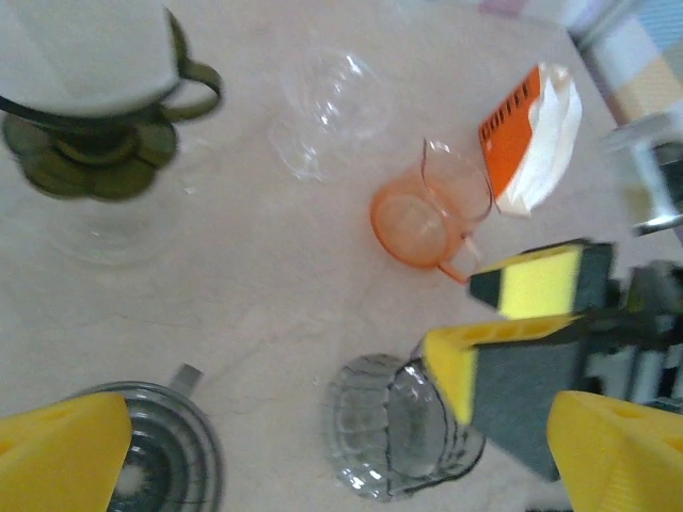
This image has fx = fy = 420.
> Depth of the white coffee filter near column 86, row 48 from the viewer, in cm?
The camera is 20 centimetres from the white coffee filter near column 86, row 48.
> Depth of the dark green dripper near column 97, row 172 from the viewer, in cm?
The camera is 25 centimetres from the dark green dripper near column 97, row 172.
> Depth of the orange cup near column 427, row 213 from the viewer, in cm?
The camera is 46 centimetres from the orange cup near column 427, row 213.
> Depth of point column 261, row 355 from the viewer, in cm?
The camera is 34 centimetres from point column 261, row 355.
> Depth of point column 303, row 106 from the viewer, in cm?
The camera is 43 centimetres from point column 303, row 106.
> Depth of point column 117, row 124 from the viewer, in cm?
The camera is 20 centimetres from point column 117, row 124.
